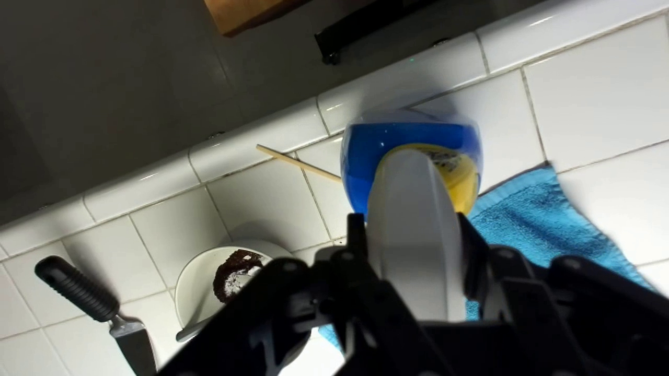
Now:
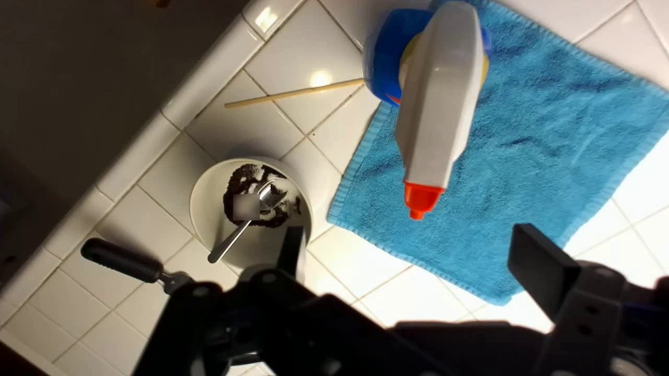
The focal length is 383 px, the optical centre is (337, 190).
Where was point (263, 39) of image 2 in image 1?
[328, 133]
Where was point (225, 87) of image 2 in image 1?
[267, 161]
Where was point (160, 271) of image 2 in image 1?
[115, 312]
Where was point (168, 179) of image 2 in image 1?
[165, 223]
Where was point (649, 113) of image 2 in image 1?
out of view
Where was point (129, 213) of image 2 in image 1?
[107, 240]
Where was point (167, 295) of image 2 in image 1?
[113, 339]
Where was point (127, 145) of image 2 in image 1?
[136, 172]
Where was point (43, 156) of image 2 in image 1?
[35, 97]
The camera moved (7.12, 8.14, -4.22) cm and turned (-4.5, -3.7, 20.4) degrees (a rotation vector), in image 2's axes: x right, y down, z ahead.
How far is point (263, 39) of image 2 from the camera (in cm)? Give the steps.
Match in image 1: (328, 133)
Lens distortion: small
With the camera's turn undone = (328, 133) rotated by (4.5, 3.7, -20.4) degrees = (327, 105)
Disparity in y = 105 - 39 = 66 px
Pixels from centre = 105 - 190 = -85 px
Depth = (focal length * move down - pixels from centre * move ahead) / disparity = (383 * 8.14 - (-85) * (-4.22)) / 66 = (3117.62 - 358.7) / 66 = 2758.92 / 66 = 41.8 cm
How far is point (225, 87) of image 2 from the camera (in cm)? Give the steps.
Match in image 1: (267, 161)
Lens distortion: small
With the camera's turn undone = (267, 161) rotated by (4.5, 3.7, -20.4) degrees = (280, 153)
Disparity in y = 153 - 87 = 66 px
Pixels from centre = 153 - 190 = -37 px
Depth = (focal length * move down - pixels from centre * move ahead) / disparity = (383 * 8.14 - (-37) * (-4.22)) / 66 = (3117.62 - 156.14) / 66 = 2961.48 / 66 = 44.9 cm
